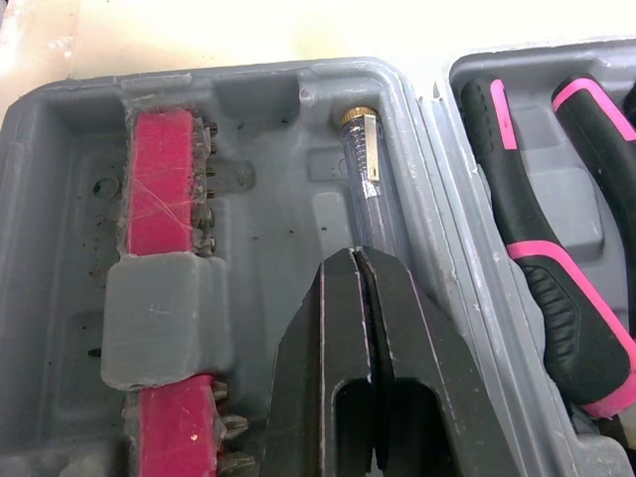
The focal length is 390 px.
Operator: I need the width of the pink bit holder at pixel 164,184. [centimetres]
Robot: Approximately 1.7 cm
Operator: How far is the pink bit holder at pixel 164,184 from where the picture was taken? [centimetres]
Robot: Approximately 10.9 cm
